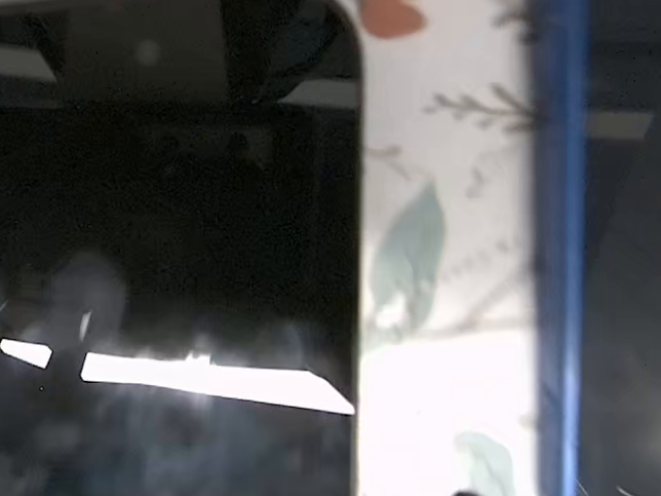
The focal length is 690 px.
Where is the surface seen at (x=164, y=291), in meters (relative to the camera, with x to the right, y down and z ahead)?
(-0.026, 0.007, 0.111)

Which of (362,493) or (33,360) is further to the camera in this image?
(362,493)

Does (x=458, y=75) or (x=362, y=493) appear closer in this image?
(x=458, y=75)

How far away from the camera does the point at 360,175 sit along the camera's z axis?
111mm

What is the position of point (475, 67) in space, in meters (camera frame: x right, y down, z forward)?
(0.019, -0.025, 0.110)

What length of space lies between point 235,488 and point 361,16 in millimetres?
78

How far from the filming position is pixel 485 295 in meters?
0.13

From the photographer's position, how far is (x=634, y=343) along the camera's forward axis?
127 millimetres

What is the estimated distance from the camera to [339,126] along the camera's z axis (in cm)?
10.7

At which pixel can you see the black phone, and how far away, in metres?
(119,322), 0.111 metres

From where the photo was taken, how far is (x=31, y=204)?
99 mm

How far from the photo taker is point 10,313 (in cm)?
10.6

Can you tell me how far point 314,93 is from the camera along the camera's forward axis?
0.341 ft

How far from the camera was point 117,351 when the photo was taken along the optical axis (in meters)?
0.11

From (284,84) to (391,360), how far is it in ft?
0.16

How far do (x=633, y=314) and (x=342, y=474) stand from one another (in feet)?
0.17

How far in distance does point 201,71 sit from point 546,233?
0.189 feet

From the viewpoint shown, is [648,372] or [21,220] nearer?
[21,220]
